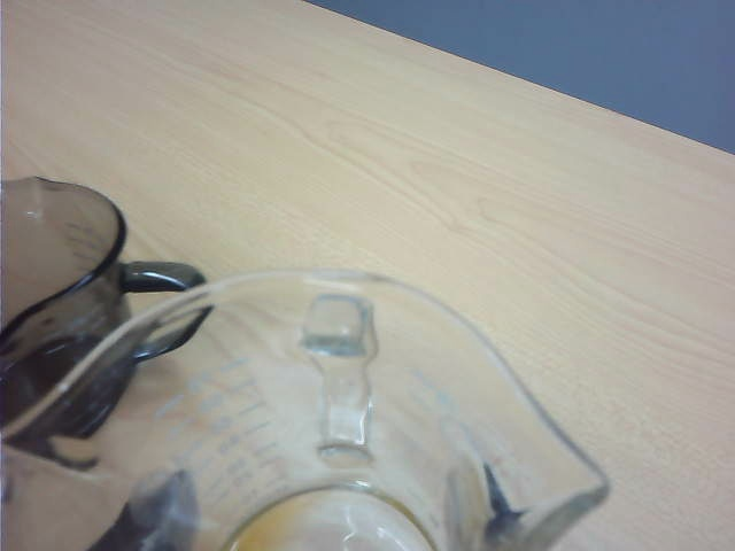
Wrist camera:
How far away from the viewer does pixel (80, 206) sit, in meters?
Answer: 0.155 m.
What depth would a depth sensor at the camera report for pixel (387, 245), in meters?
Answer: 0.254 m.
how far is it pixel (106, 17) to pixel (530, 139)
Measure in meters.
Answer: 0.359 m.
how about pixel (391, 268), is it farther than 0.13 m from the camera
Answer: Yep.
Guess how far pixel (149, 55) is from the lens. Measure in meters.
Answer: 0.388 m.
